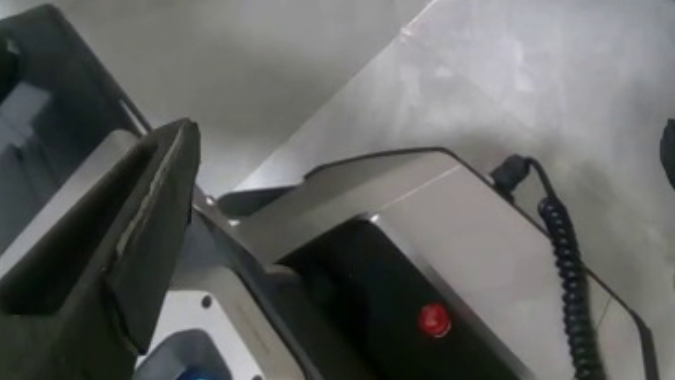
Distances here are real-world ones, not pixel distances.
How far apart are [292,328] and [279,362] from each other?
2.8 centimetres

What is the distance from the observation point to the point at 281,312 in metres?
0.395

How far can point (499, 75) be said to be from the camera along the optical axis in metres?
0.851

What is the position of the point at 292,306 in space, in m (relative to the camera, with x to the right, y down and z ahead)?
(-0.028, 0.077, 0.418)

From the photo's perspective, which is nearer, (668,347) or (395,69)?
(668,347)

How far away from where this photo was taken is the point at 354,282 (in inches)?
22.59

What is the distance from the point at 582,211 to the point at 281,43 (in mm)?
464

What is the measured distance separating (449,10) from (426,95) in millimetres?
150

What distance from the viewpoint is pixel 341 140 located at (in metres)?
0.939

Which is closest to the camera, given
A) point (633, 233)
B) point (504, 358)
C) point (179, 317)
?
point (179, 317)

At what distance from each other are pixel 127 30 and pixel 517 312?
21.52 inches

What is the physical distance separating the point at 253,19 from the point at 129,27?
0.518ft

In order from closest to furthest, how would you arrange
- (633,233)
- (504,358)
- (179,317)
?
(179,317) < (504,358) < (633,233)

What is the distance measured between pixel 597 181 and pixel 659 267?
0.412 feet

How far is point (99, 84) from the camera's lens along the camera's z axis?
0.488 m

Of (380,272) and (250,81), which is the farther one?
(250,81)

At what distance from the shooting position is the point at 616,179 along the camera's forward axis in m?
0.732

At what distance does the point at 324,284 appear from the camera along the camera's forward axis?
58.7cm

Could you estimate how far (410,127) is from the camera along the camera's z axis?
0.888m

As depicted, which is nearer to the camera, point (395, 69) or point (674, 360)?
point (674, 360)

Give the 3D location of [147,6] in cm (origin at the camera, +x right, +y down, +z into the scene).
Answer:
(-22.3, -21.8, 73.2)

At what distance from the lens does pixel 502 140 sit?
2.679 ft

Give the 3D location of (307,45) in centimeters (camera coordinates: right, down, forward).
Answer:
(-4.2, -21.1, 88.9)
